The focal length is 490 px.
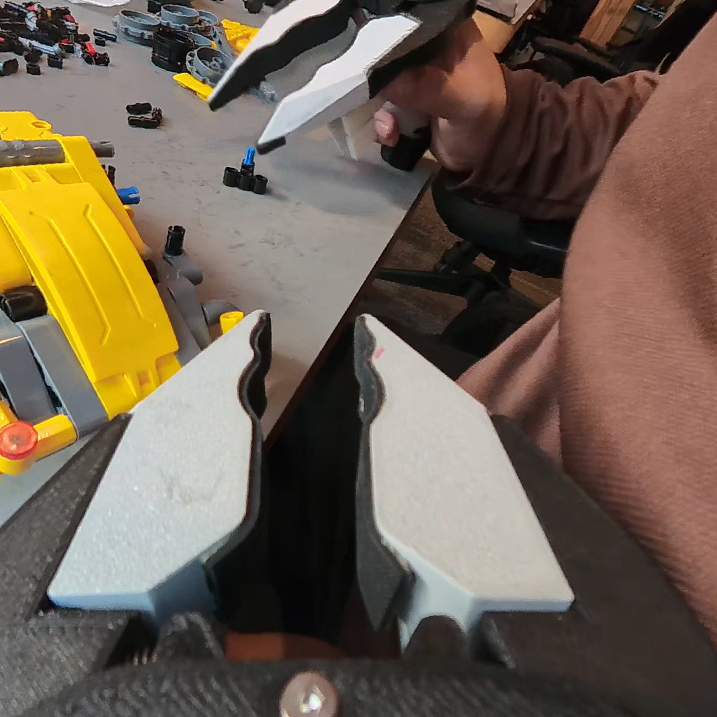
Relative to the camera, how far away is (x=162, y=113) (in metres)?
0.298

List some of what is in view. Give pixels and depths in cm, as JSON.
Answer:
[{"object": "yellow model", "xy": [61, 248], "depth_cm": 11.1}]

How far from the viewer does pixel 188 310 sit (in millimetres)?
140

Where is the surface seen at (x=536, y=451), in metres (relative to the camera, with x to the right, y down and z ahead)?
(0.031, 0.017, 0.089)

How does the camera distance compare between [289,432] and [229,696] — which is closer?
[229,696]

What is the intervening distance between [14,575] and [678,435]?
0.481ft

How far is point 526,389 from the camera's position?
0.688 feet

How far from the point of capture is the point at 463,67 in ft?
0.995

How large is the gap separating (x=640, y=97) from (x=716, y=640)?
36.9 centimetres

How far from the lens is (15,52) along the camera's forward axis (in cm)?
28.7

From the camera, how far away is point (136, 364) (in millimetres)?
119

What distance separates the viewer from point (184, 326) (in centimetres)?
13.6

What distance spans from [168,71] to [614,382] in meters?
0.370

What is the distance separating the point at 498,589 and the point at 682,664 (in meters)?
0.021

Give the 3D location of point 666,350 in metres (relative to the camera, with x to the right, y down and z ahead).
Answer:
(0.086, -0.002, 0.147)

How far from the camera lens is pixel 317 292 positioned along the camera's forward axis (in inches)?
8.70
